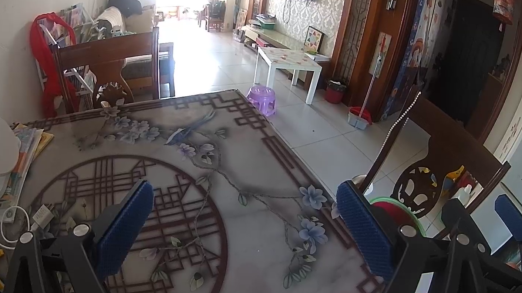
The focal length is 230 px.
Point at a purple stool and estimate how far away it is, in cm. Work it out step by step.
Position in the image: (262, 97)
Edges: (252, 86), (275, 110)
Size in the image = √((275 − 252)² + (110 − 86)²) = 33 px
True size ≈ 30.1 cm
Distance = focal length × true size ÷ size in the image = 230 × 30.1 ÷ 33 = 209.8 cm
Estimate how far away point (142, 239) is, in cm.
32.0
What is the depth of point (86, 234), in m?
0.060
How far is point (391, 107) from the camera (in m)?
2.256
